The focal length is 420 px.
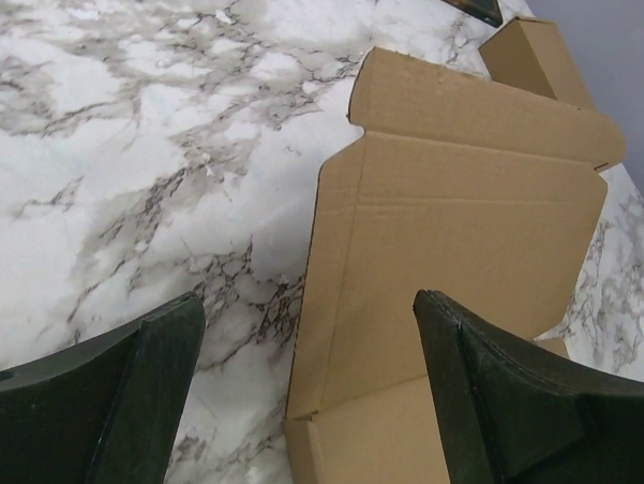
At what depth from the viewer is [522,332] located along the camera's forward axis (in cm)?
28.5

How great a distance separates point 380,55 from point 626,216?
0.564 metres

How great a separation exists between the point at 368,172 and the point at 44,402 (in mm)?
128

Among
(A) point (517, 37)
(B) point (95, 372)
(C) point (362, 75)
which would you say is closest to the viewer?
(B) point (95, 372)

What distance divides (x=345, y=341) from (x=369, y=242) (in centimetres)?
4.8

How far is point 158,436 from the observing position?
10.8cm

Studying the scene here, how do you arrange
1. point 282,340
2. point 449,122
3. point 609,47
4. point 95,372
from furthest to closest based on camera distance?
point 609,47
point 282,340
point 449,122
point 95,372

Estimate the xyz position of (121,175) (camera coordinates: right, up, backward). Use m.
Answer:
(-0.102, 0.034, -0.216)

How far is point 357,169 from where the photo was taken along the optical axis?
16.1 centimetres

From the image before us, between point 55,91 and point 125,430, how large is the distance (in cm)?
19.0

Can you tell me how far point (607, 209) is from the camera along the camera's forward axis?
527 millimetres

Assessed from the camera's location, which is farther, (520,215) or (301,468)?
(520,215)

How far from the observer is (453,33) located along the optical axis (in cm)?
45.2

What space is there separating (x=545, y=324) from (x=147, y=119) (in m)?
0.298

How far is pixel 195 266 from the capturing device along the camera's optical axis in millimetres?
221

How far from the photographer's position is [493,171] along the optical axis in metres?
0.210

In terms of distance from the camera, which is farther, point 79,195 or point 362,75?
point 79,195

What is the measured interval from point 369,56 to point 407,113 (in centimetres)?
2.9

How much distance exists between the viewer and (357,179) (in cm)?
16.2

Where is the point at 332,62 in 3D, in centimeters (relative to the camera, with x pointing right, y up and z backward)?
(0.9, 14.0, -33.0)

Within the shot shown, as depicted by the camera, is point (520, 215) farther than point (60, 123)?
Yes

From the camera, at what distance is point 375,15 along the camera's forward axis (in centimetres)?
38.2

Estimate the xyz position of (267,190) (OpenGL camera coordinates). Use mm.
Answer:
(-33, 32, -260)
